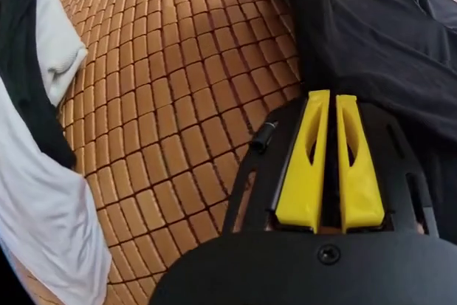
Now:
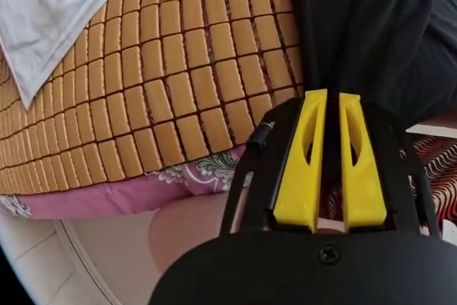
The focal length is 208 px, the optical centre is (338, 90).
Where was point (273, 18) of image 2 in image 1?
hidden
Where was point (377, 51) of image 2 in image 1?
hidden
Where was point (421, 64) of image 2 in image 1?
out of view
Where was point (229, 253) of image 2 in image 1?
on the gripper
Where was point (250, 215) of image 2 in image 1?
on the gripper
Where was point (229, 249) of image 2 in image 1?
on the gripper
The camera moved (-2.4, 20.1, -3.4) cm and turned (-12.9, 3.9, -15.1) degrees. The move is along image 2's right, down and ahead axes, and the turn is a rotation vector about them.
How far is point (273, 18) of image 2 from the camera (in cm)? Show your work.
Match in image 1: hidden, so can't triangulate
Estimated depth ~ 23.2 cm
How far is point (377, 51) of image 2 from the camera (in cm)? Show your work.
Match in image 1: hidden, so can't triangulate
Estimated depth ~ 28.8 cm
